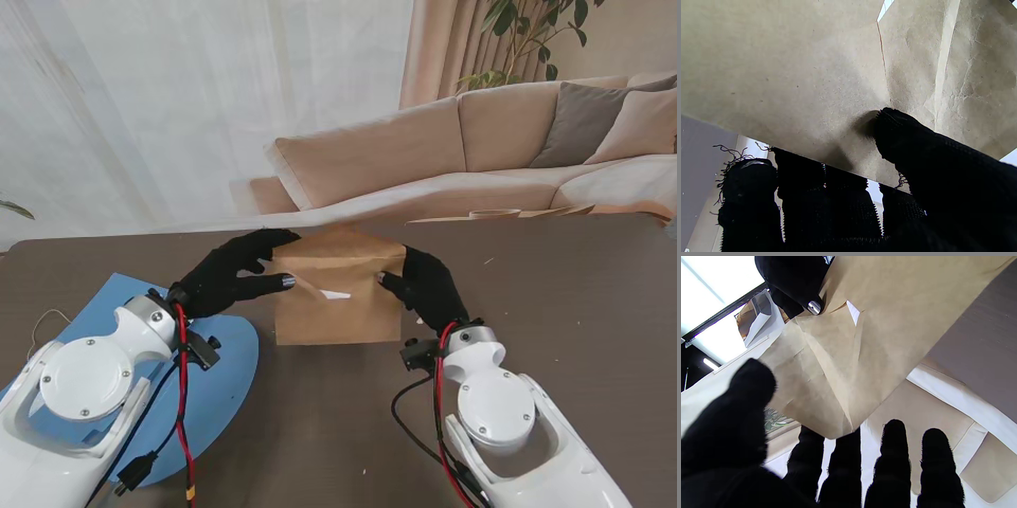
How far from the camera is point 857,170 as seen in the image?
0.104 metres

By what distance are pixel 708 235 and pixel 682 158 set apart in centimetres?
22.5

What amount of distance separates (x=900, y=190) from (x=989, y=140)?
4.07 inches

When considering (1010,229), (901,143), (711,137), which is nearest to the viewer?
(1010,229)

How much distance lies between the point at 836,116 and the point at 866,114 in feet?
0.056

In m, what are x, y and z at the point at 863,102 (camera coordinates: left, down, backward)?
(-0.008, -0.013, -0.106)

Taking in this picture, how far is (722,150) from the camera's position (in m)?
0.409

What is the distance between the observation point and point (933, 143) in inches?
2.59

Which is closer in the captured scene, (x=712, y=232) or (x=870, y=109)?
(x=870, y=109)

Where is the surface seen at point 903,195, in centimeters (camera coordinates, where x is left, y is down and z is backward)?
(-2.9, 3.8, -10.3)

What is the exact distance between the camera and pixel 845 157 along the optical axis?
4.03 inches

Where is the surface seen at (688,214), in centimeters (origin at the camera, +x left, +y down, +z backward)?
(29.5, 16.3, -35.5)

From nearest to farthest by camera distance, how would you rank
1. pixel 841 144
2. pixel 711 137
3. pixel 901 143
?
1. pixel 901 143
2. pixel 841 144
3. pixel 711 137

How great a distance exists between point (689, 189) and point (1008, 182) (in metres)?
0.450

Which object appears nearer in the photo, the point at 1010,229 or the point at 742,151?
the point at 1010,229

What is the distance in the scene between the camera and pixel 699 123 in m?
0.321

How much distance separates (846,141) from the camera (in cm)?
10.3

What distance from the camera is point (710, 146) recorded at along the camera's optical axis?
1.206 ft

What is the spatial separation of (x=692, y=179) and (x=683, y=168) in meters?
0.040

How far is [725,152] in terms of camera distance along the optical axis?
0.419m

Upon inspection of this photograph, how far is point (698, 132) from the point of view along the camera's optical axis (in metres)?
0.324

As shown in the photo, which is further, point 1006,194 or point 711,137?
point 711,137

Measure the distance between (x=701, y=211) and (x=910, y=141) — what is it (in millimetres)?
482
